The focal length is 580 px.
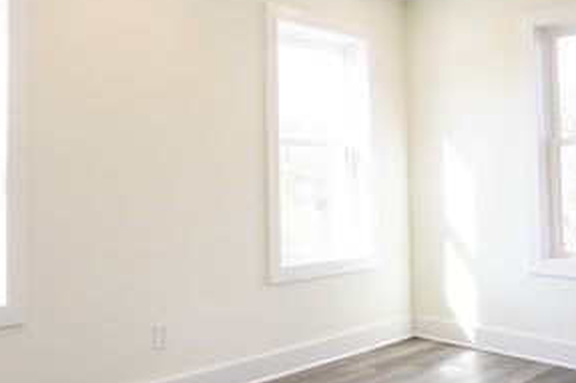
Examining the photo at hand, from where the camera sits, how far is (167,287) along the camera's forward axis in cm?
310

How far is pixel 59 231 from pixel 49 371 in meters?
0.65

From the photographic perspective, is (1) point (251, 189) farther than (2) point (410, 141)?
No

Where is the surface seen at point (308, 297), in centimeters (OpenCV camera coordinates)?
(11, 69, 389)

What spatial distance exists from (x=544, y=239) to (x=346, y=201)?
4.34 feet

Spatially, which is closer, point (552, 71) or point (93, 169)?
point (93, 169)

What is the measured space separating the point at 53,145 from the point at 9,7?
2.17 ft

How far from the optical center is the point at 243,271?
3479 mm

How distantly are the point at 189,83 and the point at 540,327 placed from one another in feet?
9.35

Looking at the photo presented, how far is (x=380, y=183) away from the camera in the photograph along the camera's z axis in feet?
14.7

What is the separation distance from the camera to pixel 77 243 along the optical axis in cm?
271

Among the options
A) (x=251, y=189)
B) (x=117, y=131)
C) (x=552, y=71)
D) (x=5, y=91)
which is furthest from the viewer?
(x=552, y=71)

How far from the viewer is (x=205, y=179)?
10.8ft

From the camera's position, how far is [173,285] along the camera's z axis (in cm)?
313

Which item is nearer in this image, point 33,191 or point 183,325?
point 33,191

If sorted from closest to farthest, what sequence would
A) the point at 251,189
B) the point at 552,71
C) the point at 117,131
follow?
the point at 117,131, the point at 251,189, the point at 552,71

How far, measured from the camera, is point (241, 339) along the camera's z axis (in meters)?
3.47

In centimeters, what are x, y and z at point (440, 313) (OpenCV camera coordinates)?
(112, 91, 462)

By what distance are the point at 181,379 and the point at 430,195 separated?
2.46 metres

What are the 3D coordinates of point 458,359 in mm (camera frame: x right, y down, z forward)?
(1107, 1115, 4112)

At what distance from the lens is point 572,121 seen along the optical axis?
13.5 ft

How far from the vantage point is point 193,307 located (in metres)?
3.22

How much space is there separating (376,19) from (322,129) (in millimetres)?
999
